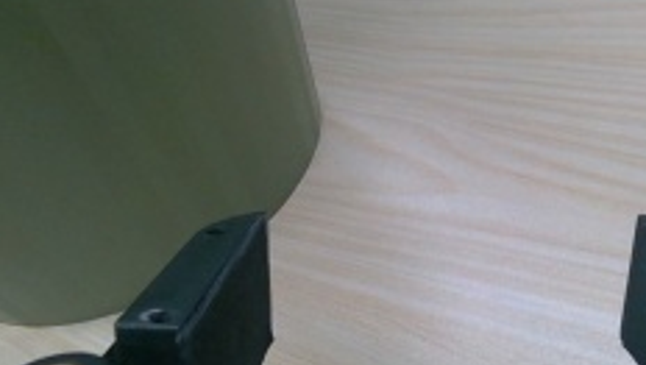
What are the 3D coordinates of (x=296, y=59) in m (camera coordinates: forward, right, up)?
(0.220, -0.009, 0.043)

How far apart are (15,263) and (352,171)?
0.113 meters

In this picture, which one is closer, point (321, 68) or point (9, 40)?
point (9, 40)

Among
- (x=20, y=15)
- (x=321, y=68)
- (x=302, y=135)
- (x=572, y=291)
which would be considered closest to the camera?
(x=20, y=15)

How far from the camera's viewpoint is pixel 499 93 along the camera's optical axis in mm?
239

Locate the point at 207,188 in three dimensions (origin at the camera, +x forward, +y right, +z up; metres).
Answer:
(0.196, -0.036, -0.002)

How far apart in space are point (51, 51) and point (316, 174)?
108 millimetres

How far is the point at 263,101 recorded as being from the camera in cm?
20.1

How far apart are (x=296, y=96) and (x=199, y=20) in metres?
0.058

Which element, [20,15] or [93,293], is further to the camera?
[93,293]

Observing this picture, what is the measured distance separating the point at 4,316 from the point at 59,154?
81mm

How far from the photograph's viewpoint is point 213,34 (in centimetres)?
17.4

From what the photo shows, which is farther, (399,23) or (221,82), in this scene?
(399,23)

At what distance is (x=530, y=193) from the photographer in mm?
198

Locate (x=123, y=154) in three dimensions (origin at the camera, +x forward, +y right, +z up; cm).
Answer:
(17.4, -5.4, 0.7)

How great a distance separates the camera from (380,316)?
0.180m

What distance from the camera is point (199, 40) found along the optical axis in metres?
0.172

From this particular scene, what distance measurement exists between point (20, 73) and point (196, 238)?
0.084m

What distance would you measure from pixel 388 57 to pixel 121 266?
15.0cm

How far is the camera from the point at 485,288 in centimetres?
17.6

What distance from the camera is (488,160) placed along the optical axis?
0.214 metres

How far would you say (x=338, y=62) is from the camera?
0.939 feet

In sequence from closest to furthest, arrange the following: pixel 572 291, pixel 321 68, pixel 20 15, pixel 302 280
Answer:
pixel 20 15 → pixel 572 291 → pixel 302 280 → pixel 321 68
